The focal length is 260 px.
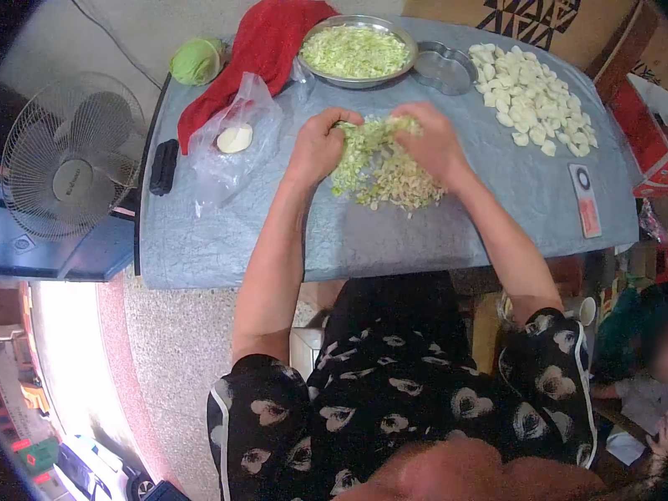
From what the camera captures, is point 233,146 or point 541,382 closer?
point 541,382

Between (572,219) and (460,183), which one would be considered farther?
(572,219)

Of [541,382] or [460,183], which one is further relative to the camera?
[460,183]

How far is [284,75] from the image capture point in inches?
14.34

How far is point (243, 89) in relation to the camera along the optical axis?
25.8 cm

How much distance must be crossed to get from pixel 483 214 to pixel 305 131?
25.6cm

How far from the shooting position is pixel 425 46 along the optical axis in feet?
1.225

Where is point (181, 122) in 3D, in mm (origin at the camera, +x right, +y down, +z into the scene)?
(-279, -227, 361)

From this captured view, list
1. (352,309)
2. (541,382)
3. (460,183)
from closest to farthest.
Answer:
(541,382) → (460,183) → (352,309)

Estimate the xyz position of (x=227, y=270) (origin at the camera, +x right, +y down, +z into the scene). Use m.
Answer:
(-0.168, 0.031, 0.379)

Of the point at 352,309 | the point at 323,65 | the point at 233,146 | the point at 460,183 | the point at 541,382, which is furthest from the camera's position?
the point at 352,309

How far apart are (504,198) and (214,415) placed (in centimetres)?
52.7

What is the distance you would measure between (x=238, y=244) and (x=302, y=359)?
1.331 feet

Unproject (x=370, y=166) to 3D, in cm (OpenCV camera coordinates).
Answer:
(5.5, -12.7, 37.2)

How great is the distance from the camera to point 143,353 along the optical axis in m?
1.107

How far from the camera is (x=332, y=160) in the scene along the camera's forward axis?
31.8 centimetres

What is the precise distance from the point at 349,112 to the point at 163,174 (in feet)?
1.173

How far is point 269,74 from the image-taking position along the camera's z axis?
360 mm

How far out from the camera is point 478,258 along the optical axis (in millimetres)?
357

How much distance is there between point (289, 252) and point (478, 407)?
29.8 centimetres

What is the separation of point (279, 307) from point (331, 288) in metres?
0.789

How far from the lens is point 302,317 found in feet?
3.516

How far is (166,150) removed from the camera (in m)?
0.397
